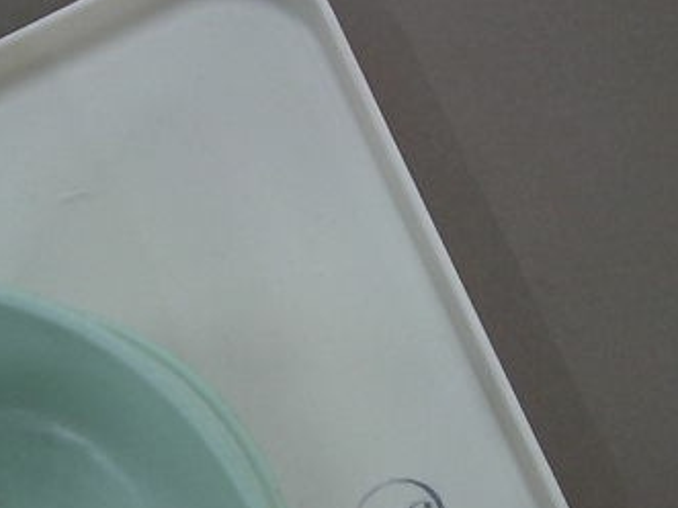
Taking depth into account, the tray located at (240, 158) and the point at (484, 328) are 8 centimeters apart.
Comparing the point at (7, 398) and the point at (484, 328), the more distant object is the point at (484, 328).
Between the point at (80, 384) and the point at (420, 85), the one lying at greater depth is the point at (420, 85).
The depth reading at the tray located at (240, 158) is 27 centimeters.
